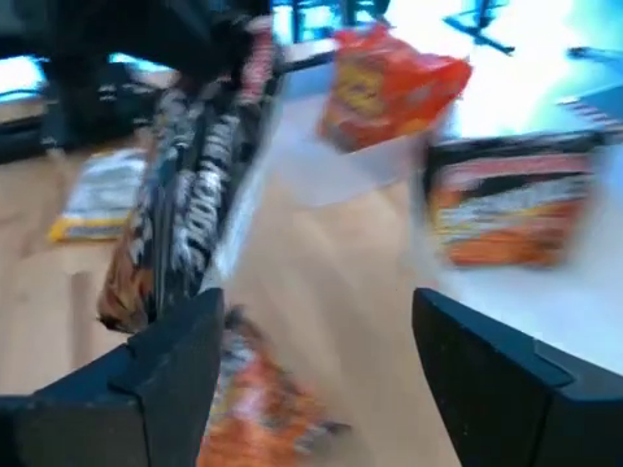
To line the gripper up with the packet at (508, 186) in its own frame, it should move 0.156 metres to the right and 0.020 metres down.
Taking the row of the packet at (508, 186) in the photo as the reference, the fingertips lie below it.
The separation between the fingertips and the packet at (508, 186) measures 0.260 metres.
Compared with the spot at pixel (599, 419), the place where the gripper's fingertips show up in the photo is higher.
